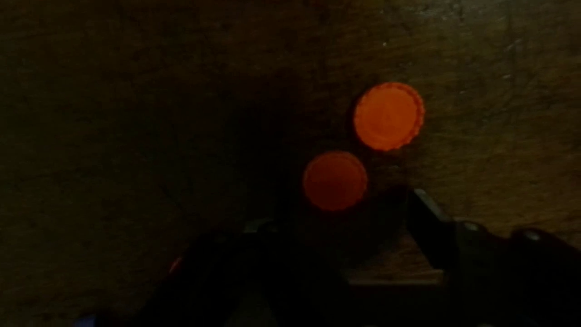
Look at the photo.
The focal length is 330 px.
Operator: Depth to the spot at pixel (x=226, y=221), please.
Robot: 17.9 cm
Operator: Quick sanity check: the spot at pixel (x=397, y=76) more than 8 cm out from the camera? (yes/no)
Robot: Yes
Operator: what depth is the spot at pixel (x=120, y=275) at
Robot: 19.2 cm
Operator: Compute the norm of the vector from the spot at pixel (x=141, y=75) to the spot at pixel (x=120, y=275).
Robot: 11.8 cm
